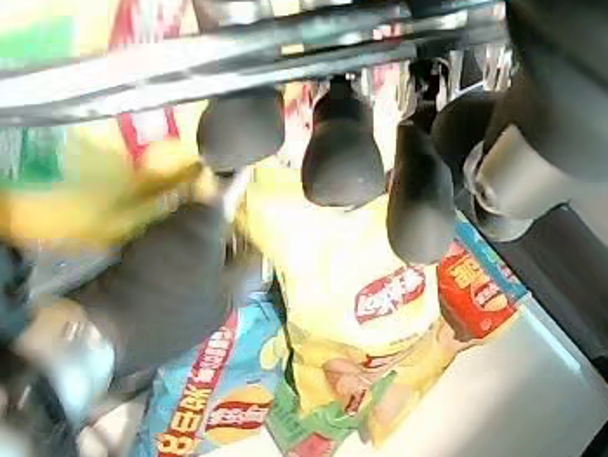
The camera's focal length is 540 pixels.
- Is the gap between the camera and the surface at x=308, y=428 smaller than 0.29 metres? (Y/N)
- N.
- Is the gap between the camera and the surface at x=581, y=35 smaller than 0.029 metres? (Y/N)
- N.
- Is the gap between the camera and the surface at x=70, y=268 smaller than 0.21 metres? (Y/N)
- N.
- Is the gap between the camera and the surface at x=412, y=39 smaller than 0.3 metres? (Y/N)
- Y.
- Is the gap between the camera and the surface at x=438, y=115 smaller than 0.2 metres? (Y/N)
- Y.
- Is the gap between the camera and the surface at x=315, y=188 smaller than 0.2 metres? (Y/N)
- Y.
